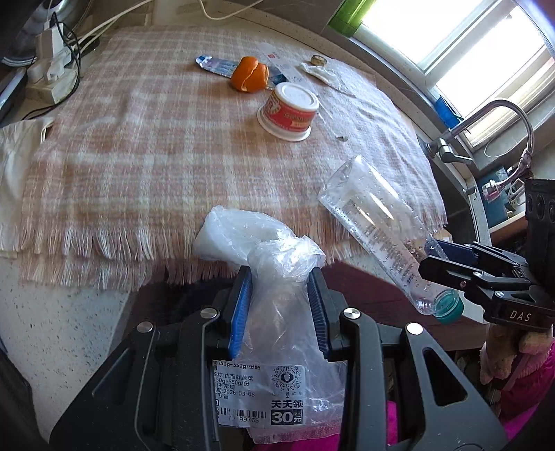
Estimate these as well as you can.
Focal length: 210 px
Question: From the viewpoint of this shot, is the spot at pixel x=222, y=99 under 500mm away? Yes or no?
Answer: Yes.

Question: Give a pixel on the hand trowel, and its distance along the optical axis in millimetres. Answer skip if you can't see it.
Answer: skip

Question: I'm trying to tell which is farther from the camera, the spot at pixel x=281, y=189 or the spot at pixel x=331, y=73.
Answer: The spot at pixel x=331, y=73.

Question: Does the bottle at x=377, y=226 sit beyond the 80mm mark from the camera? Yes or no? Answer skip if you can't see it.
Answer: Yes.

